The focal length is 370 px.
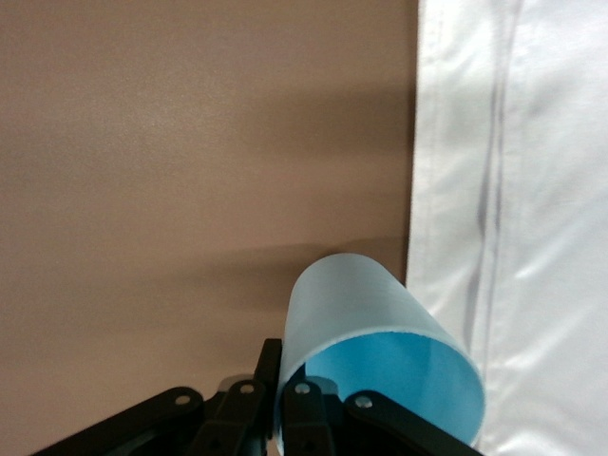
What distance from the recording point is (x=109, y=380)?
23.7 cm

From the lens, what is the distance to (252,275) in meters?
0.22

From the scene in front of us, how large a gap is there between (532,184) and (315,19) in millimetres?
145

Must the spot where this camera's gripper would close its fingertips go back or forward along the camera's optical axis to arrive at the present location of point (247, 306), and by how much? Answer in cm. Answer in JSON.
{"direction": "forward", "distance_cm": 6.0}

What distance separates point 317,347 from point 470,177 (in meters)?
0.14

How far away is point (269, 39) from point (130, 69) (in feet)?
0.24

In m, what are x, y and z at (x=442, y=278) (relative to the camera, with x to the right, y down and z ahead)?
(0.080, 0.028, 0.218)

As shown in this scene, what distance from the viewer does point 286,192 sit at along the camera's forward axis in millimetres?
205

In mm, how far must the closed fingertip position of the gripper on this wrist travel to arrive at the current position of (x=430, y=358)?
70

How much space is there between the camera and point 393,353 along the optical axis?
0.20m

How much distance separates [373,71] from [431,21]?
36mm

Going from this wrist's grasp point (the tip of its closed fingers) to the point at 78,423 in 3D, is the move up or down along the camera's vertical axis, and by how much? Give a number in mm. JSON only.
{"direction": "down", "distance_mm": 67}

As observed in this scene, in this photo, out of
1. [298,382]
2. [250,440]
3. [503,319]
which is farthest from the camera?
[503,319]

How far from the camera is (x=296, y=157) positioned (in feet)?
0.66

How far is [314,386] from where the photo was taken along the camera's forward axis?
120mm

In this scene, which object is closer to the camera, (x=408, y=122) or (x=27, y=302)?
(x=408, y=122)

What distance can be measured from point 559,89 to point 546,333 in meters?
0.14

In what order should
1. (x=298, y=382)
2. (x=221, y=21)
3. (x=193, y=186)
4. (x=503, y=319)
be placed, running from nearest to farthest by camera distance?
(x=298, y=382) → (x=221, y=21) → (x=193, y=186) → (x=503, y=319)

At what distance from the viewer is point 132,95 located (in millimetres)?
190

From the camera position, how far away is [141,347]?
0.23m

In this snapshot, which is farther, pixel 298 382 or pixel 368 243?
pixel 368 243

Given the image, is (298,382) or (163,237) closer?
(298,382)

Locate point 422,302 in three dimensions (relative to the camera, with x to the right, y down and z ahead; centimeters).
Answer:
(7.0, 4.3, 22.2)

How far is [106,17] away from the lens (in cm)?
18.0

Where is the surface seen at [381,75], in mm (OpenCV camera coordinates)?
(38, -81, 189)

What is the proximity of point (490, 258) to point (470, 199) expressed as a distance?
38 millimetres

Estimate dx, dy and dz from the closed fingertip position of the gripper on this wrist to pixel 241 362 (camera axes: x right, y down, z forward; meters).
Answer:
(-0.031, 0.021, 0.070)
